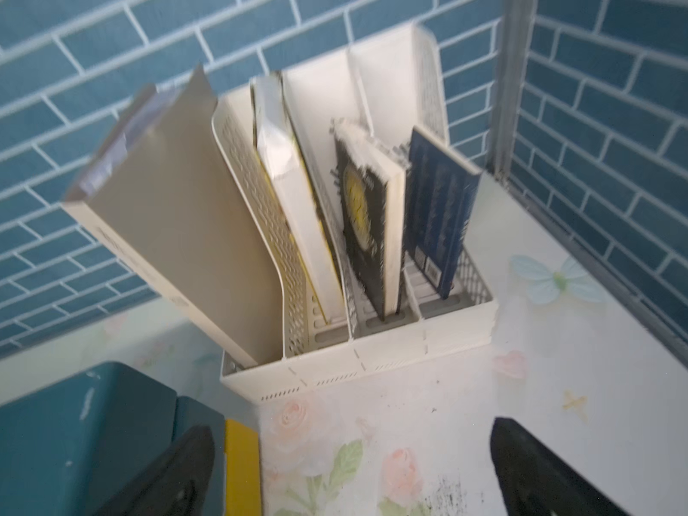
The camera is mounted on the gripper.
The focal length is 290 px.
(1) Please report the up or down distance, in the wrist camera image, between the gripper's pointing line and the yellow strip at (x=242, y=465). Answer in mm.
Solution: down 247
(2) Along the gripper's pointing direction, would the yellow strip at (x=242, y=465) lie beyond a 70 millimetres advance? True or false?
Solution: true
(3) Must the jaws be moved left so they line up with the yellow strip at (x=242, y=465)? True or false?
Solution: true
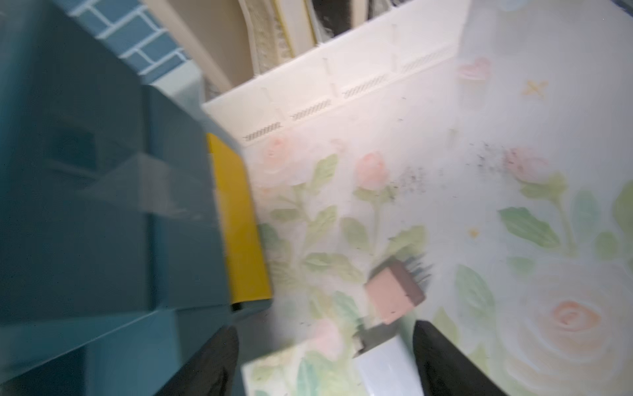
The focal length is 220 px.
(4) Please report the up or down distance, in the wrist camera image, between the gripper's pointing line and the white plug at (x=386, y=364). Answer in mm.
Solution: down 142
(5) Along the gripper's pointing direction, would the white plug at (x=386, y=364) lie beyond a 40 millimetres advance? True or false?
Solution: true
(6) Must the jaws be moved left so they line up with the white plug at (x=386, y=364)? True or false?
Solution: false
